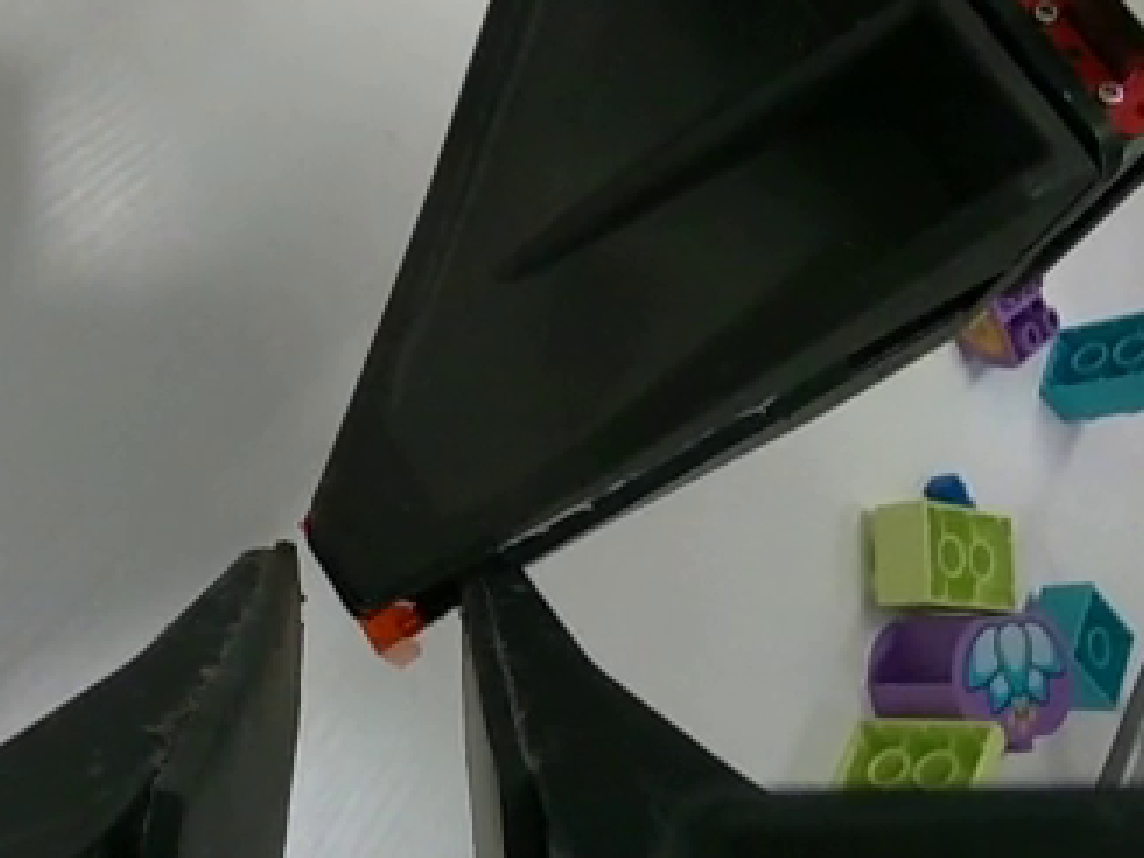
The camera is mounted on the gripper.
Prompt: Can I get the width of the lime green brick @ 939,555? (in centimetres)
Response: Just about 3.2 centimetres.

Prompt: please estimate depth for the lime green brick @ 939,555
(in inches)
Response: Its depth is about 16.6 inches.

